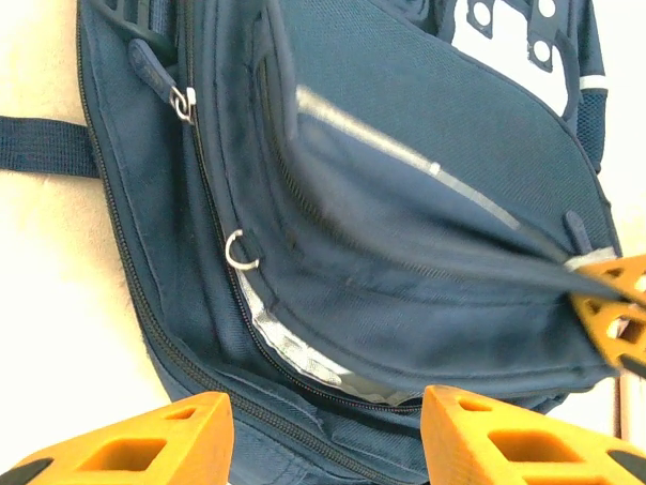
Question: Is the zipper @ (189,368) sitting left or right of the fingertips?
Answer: left

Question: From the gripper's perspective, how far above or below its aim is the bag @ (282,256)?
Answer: up 0.5 centimeters

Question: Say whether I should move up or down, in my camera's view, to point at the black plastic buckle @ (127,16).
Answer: up

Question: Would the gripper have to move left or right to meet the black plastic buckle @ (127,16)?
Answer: left

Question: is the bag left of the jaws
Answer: yes

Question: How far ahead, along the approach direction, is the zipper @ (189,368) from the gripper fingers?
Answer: 5.6 centimeters

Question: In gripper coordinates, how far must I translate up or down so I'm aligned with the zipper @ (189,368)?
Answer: down 3.9 centimeters

